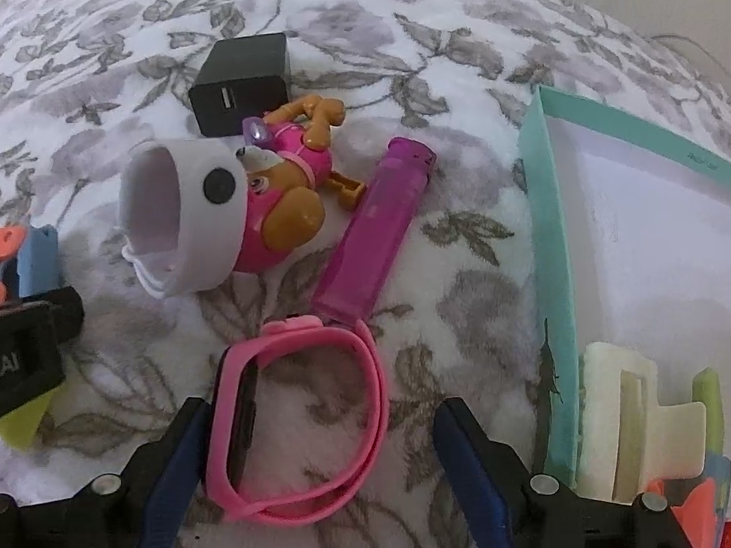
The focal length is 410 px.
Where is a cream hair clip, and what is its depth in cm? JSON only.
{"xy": [624, 424], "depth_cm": 8.8}
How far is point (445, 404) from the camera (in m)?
0.106
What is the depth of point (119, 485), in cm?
7.0
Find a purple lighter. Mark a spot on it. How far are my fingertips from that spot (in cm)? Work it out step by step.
Where the fingertips would meet: pixel (322, 408), depth ~ 12.9 cm
Purple lighter: pixel (373, 241), depth ~ 13.8 cm
Forward = object depth - fingertip depth = 13.8 - 12.9 = 0.9 cm
Right of the fingertips ~ 1.7 cm
Down from the fingertips ~ -5.5 cm
Distance = sqrt(forward**2 + right**2 + down**2) = sqrt(0.9**2 + 1.7**2 + (-5.5)**2) = 5.8 cm
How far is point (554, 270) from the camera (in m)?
0.117
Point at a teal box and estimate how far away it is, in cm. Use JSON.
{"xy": [550, 226], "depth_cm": 12.2}
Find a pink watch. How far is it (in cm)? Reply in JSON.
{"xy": [299, 424], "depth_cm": 12.1}
